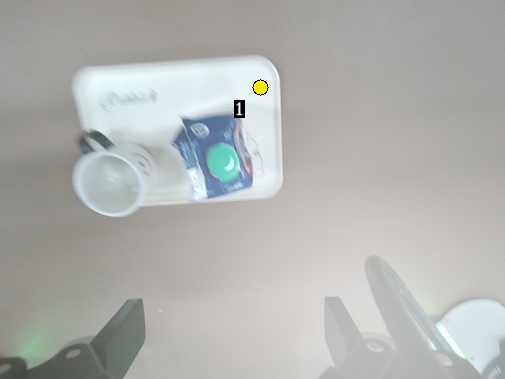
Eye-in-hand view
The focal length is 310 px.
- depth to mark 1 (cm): 47
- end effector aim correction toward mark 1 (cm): right 2; up 18
